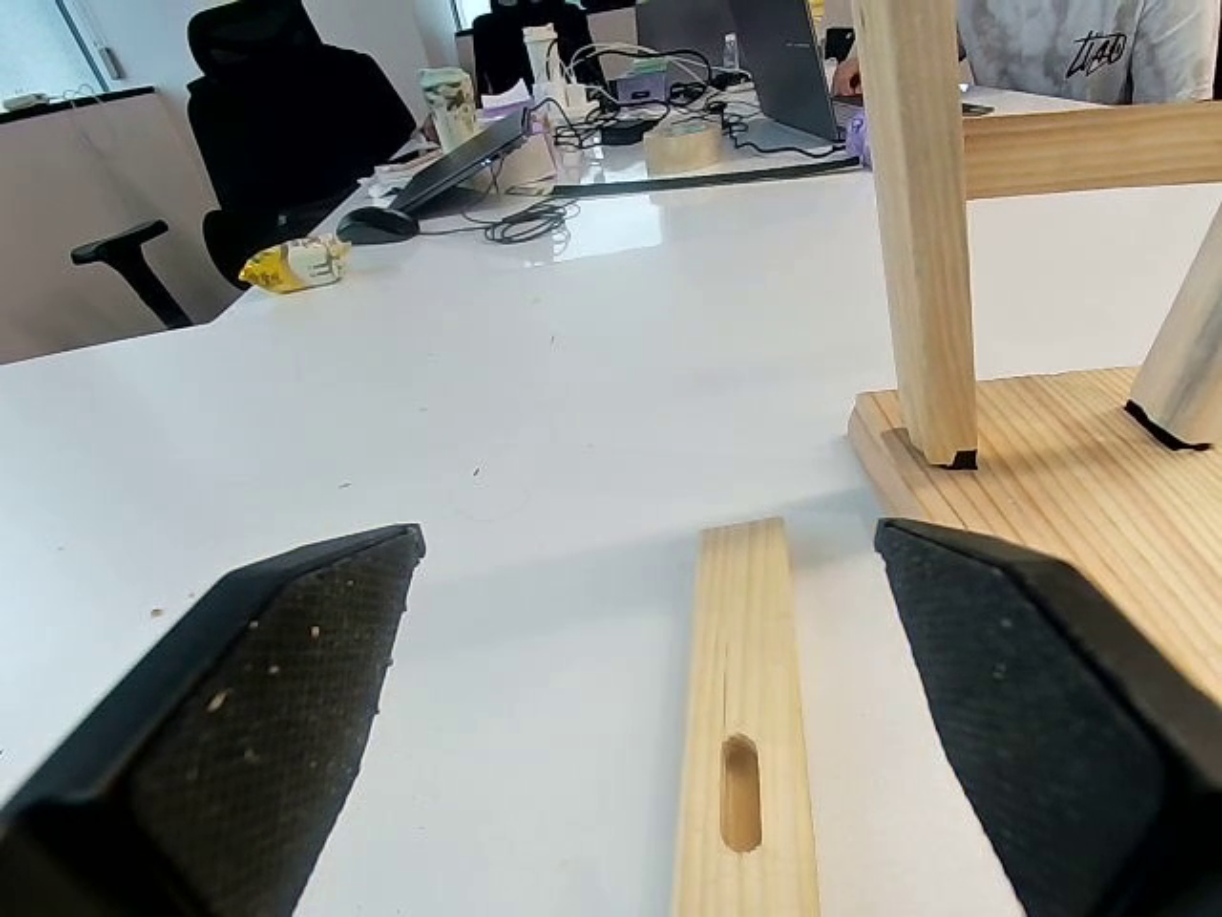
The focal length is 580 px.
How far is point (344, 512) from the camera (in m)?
0.30
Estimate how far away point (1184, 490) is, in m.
0.21
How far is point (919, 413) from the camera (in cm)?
23.1
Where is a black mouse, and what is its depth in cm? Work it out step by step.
Pixel: (371, 224)
Endpoints: (338, 228), (416, 222)
Size in the image = sqrt((416 - 338)**2 + (228 - 222)**2) = 78 px
True size ~ 9.9 cm
Depth = focal length * true size / size in the image = 580 * 9.9 / 78 = 73.6 cm
